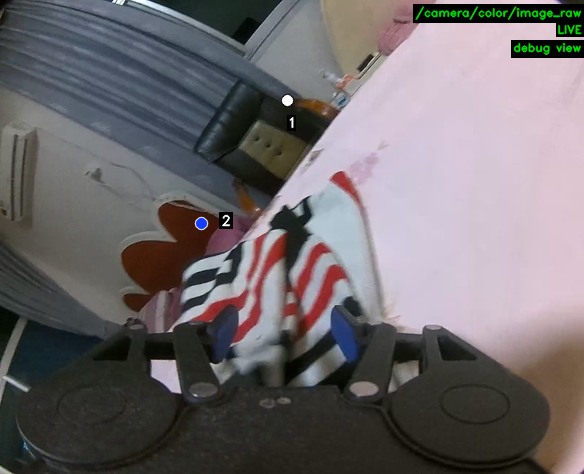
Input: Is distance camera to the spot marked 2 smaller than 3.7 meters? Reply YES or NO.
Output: YES.
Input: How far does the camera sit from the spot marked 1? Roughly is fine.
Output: 1.2 meters.
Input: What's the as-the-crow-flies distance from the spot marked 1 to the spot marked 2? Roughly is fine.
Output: 1.0 meters.
